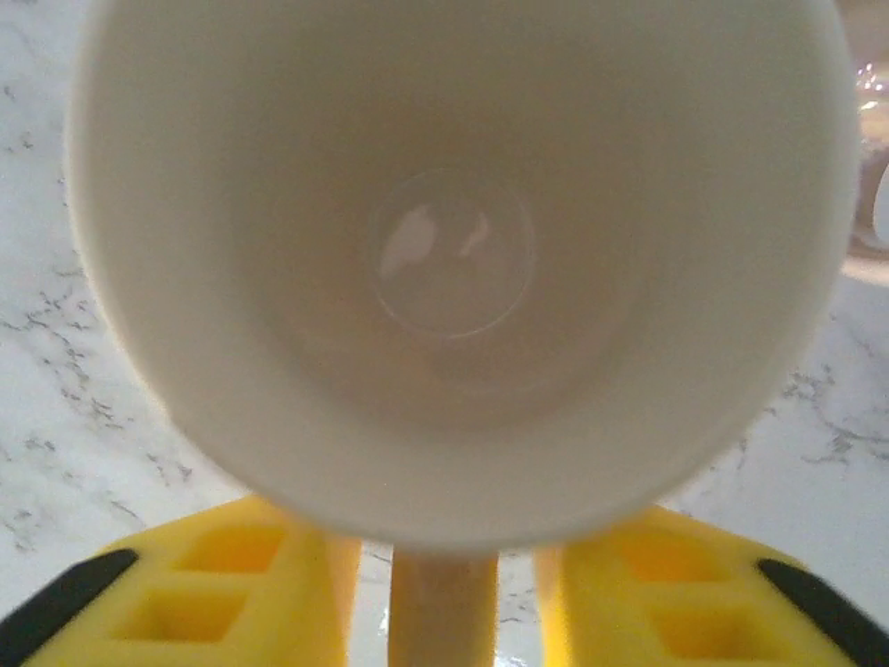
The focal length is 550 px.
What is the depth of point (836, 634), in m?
0.052
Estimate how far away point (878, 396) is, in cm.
15.9
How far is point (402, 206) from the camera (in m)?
0.140
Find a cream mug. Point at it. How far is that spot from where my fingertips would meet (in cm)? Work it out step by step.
Where the fingertips would meet: pixel (448, 500), depth: about 9.5 cm
Cream mug: pixel (452, 264), depth: about 14.2 cm
Ahead = object depth - fingertip depth = 14.2 - 9.5 = 4.7 cm
Right of the fingertips: about 0.2 cm
Down from the fingertips: about -4.7 cm
Total distance = sqrt(ahead^2 + right^2 + down^2) = sqrt(4.7^2 + 0.2^2 + (-4.7)^2) = 6.6 cm
